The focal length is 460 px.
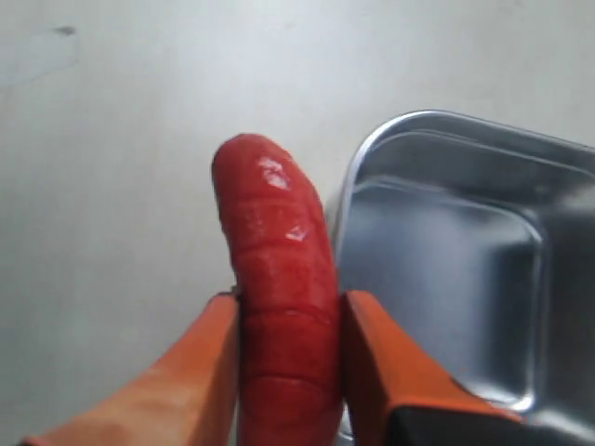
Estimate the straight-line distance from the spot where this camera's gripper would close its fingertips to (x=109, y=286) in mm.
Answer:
115

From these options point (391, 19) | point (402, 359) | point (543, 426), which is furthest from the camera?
point (391, 19)

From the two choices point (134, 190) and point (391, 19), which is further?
point (391, 19)

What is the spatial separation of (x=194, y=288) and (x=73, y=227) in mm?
59

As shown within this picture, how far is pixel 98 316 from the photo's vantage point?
0.651ft

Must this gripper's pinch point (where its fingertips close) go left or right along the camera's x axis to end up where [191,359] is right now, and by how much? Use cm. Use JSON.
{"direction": "left", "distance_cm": 1.8}

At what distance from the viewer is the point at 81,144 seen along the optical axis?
21.1cm

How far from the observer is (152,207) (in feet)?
0.697

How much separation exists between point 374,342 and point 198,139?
15.9 centimetres

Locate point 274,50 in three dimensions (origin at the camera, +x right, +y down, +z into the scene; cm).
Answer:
(-1.1, -8.1, 24.2)

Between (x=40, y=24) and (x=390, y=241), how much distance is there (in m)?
0.198

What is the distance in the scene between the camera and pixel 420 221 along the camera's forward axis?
0.238 meters

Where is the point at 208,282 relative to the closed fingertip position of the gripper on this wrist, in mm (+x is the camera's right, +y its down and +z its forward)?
(-40, 5, 92)

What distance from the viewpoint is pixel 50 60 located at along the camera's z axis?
21.5 cm

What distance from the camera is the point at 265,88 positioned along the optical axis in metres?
0.236

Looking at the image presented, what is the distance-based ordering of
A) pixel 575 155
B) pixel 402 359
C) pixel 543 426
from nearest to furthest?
1. pixel 402 359
2. pixel 575 155
3. pixel 543 426

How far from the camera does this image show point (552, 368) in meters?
0.228

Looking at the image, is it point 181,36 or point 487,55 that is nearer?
point 181,36

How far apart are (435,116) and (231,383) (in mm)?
131

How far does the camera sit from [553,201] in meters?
0.231

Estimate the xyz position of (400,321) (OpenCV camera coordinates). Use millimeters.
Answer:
(51, 58, 226)

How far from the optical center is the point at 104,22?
22.5 cm

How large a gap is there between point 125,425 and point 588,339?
0.733 ft

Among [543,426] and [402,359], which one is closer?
[402,359]

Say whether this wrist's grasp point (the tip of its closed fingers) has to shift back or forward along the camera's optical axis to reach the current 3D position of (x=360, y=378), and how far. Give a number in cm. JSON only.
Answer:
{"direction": "back", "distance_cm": 2.6}

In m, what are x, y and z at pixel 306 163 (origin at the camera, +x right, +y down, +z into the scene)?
(0.005, -0.021, 0.233)
